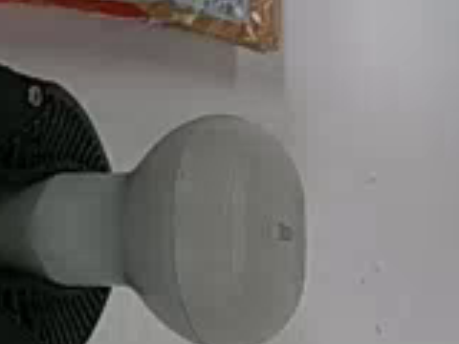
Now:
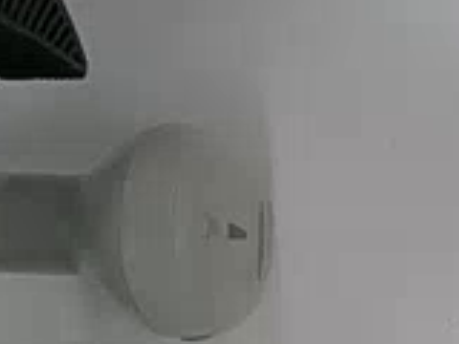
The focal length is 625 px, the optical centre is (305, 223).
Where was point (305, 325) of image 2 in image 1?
out of view
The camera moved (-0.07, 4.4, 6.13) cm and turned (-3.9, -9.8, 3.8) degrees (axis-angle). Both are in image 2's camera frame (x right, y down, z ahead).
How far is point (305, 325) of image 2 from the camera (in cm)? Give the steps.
Same point in image 1: out of view, so can't triangulate
Depth by eye ≈ 25.7 cm
